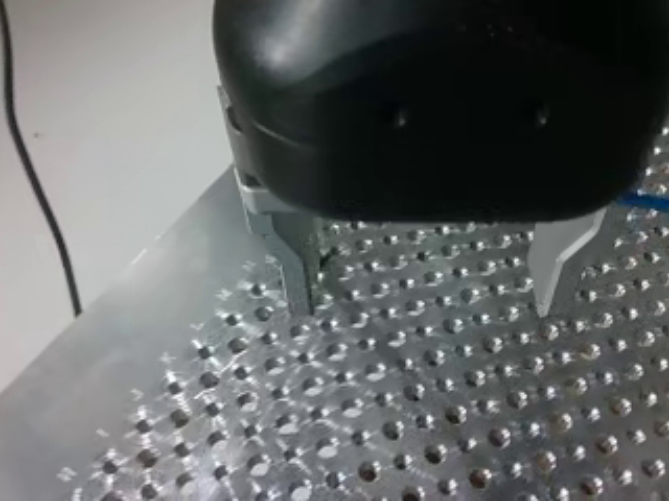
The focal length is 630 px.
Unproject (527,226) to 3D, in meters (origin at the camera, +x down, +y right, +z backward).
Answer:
(-0.013, 0.102, -0.330)

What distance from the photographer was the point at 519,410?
0.880 feet

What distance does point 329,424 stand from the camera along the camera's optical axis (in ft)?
0.88

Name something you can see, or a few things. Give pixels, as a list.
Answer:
- black cable (30, 178)

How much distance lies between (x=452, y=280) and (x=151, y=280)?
147mm

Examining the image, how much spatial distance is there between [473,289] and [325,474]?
11.4 centimetres

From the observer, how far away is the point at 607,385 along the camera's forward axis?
10.81 inches

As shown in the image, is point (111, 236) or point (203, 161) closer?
point (111, 236)

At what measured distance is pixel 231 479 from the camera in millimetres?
256

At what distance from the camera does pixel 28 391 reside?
0.923 feet

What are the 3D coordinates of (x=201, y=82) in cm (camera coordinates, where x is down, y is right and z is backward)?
(-10.7, -8.4, -41.6)

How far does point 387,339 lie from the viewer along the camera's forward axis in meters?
0.29

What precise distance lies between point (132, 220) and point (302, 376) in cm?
13.2

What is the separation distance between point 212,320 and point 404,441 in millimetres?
105

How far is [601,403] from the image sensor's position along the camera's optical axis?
0.882 ft

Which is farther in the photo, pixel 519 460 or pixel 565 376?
pixel 565 376

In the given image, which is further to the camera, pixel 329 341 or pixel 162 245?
pixel 162 245

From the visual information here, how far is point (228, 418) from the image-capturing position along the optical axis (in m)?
0.27
